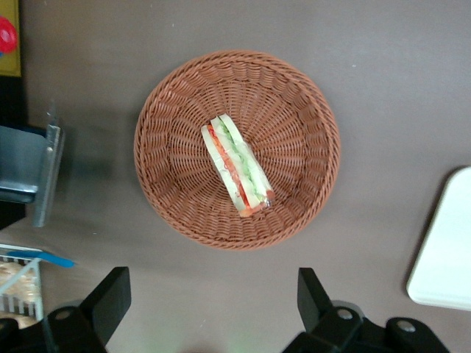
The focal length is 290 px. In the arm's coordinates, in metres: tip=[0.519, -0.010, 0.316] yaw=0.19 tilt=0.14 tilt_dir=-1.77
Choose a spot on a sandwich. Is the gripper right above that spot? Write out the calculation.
Sandwich: at (237, 165)
Where the gripper would land: (235, 171)
Offset right in the image ≈ 0.002 m
Offset up in the image ≈ 0.007 m
Image right, in the arm's axes = (cos(yaw), sin(yaw)) = (cos(0.19), sin(0.19)) = (0.982, 0.189)
Image up, in the arm's axes = (-sin(yaw), cos(yaw)) = (-0.189, 0.982)
Move = offset right × image right + offset up × image up = 0.002 × (0.982, 0.189) + 0.007 × (-0.189, 0.982) = (0.001, 0.007) m
Goal = tip + move = (0.519, -0.010) + (0.001, 0.007) = (0.520, -0.003) m
Length of the move = √(0.001² + 0.007²) = 0.007 m
Lined up (within 0.02 m)? 0.007 < 0.02, so yes
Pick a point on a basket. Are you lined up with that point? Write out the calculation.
Basket: at (158, 111)
Where the gripper would land: (235, 171)
Offset right in the image ≈ -0.111 m
Offset up in the image ≈ 0.075 m
Image right, in the arm's axes = (cos(yaw), sin(yaw)) = (cos(0.19), sin(0.19)) = (0.982, 0.189)
Image up, in the arm's axes = (-sin(yaw), cos(yaw)) = (-0.189, 0.982)
Move = offset right × image right + offset up × image up = -0.111 × (0.982, 0.189) + 0.075 × (-0.189, 0.982) = (-0.123, 0.053) m
Goal = tip + move = (0.519, -0.010) + (-0.123, 0.053) = (0.396, 0.043) m
Length of the move = √((-0.123)² + 0.053²) = 0.134 m
Lined up (within 0.02 m)? 0.134 ≥ 0.02, so no
